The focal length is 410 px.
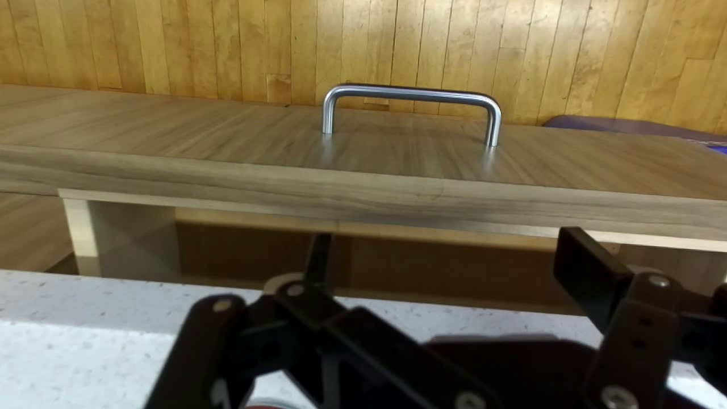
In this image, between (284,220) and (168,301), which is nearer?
(168,301)

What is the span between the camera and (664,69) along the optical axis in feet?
2.997

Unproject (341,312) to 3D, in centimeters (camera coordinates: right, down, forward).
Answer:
(-0.6, 2.7, 9.7)

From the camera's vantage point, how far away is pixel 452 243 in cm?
31.7

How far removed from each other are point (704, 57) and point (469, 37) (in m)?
0.508

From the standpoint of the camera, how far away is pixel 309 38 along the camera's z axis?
92.6 centimetres

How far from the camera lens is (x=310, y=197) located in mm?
196

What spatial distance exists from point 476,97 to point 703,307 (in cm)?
16.3

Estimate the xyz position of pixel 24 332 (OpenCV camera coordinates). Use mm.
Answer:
(-142, 55, 172)

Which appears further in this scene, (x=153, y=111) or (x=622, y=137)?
(x=622, y=137)

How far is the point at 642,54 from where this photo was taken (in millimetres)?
906

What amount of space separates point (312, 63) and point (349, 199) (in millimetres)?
818

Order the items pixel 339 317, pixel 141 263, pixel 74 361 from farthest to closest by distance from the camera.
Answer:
pixel 141 263
pixel 74 361
pixel 339 317

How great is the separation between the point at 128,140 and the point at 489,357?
206mm

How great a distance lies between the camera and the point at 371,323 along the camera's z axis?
9.2 cm

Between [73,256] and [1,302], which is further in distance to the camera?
[73,256]

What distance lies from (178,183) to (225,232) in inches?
5.24

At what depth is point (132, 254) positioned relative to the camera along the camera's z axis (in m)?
0.266

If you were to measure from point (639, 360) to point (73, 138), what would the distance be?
0.247 metres

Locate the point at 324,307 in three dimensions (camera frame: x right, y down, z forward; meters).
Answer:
(-0.011, 0.027, 0.103)

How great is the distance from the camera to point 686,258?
9.68 inches

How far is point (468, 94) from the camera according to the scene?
24.5cm

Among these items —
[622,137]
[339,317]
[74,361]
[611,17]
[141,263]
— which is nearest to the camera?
[339,317]
